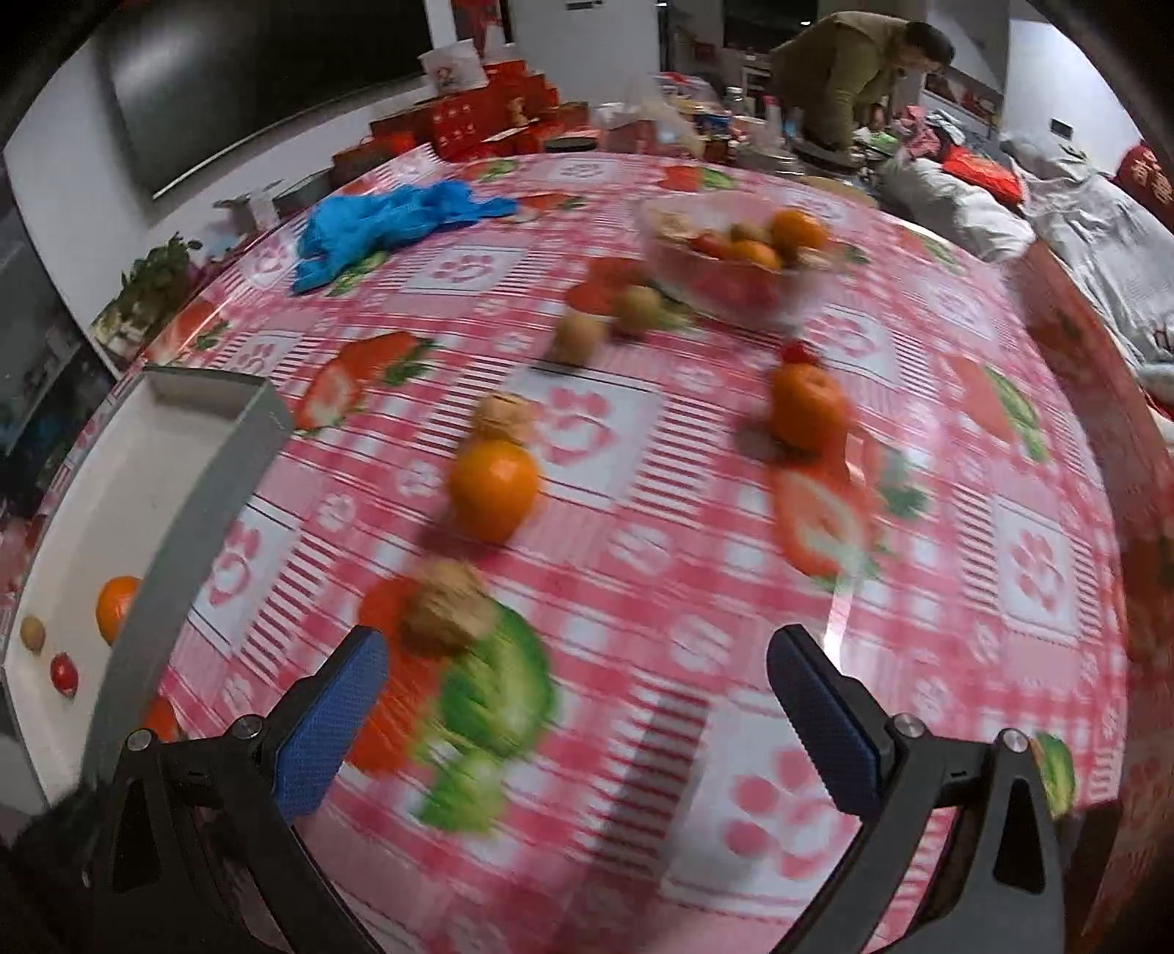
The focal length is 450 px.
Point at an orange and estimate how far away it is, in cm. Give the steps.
Pixel: (495, 478)
Opposite edges: (468, 534), (513, 444)
Size in the image = √((513 − 468)² + (534 − 444)²) = 101 px
Physical size ≈ 3.5 cm
Depth = focal length × physical size / size in the image = 450 × 3.5 / 101 = 15.6 cm
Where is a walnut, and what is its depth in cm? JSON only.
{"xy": [450, 614], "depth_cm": 13.0}
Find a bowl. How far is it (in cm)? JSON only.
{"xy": [748, 296], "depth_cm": 20.2}
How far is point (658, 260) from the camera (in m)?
0.22
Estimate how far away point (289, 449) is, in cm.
20.7
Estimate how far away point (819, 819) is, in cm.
10.2
